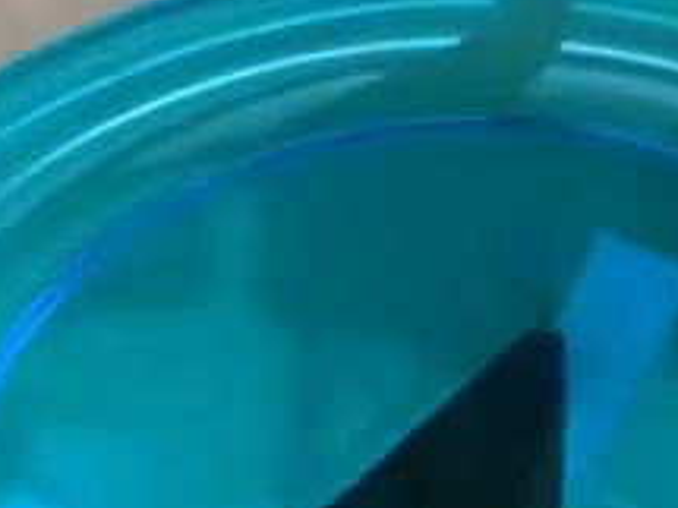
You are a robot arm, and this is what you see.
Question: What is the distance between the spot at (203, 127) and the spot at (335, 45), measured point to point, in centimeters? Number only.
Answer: 1.5

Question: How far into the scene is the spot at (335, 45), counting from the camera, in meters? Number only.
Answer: 0.096

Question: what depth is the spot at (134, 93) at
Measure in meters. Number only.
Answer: 0.101

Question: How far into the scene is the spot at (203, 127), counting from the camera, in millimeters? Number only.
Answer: 102

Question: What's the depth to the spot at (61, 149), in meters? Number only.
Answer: 0.104

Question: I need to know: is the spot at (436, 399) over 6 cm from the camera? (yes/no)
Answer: yes

